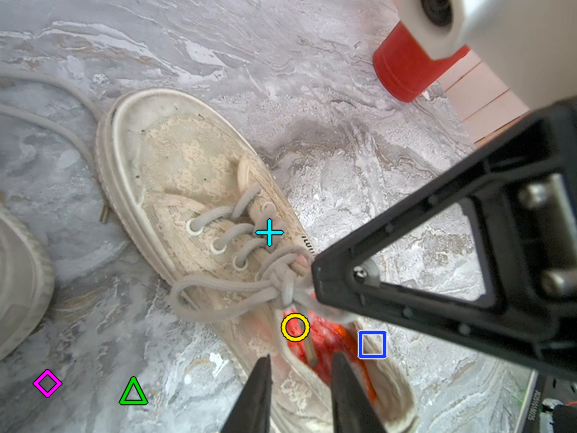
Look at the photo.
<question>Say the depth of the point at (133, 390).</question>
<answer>Approx. 0.147 meters.</answer>
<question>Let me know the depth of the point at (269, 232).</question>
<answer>Approx. 0.144 meters.</answer>
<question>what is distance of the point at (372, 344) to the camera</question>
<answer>Approx. 0.142 meters.</answer>
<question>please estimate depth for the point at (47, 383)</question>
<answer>Approx. 0.134 meters.</answer>
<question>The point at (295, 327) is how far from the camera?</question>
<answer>Approx. 0.135 meters.</answer>
